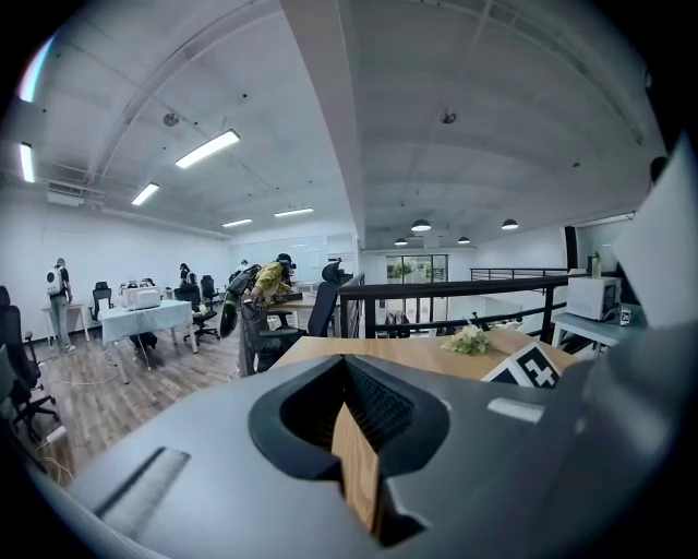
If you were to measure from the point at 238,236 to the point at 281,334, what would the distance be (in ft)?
21.919

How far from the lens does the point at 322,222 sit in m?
5.881

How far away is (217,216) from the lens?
5196mm

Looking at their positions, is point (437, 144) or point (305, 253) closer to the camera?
point (437, 144)

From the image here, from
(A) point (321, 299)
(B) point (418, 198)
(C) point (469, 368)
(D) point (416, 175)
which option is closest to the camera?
(C) point (469, 368)

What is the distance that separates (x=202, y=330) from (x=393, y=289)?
347.6 centimetres

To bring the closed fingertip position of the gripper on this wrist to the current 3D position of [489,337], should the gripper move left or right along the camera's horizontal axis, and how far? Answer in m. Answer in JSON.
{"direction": "right", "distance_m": 0.701}

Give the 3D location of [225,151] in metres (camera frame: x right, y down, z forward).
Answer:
(-2.613, -2.697, 2.486)

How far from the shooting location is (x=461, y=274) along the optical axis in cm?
679.6

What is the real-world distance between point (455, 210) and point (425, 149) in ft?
13.217

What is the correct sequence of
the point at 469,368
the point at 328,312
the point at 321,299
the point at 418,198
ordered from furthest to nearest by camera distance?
1. the point at 418,198
2. the point at 321,299
3. the point at 328,312
4. the point at 469,368

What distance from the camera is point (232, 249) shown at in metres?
5.902

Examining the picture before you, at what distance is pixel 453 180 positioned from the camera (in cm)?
391.5

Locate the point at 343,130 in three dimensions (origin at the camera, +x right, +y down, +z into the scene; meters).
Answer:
(-0.039, -1.132, 1.013)

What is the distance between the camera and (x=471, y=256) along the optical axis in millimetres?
6754

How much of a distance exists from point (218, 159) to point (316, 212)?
3.603 meters

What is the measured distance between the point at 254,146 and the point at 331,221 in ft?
11.718

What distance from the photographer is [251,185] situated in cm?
404.2

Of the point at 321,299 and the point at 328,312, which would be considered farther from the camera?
the point at 321,299

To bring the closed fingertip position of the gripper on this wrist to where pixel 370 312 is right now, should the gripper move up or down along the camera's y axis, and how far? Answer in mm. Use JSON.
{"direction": "down", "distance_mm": 145}

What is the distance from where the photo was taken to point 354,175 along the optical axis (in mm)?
1720

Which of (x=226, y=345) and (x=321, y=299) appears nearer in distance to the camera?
(x=321, y=299)

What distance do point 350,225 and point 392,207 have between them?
1844 mm

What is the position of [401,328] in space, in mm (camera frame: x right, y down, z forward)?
(326, 306, 949)

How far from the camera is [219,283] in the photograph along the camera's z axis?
218.75 inches

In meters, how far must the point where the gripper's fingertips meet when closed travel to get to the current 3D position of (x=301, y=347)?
0.740

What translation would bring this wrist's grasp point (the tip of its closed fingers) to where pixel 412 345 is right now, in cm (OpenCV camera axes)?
(29.5, 26.5, 60.0)
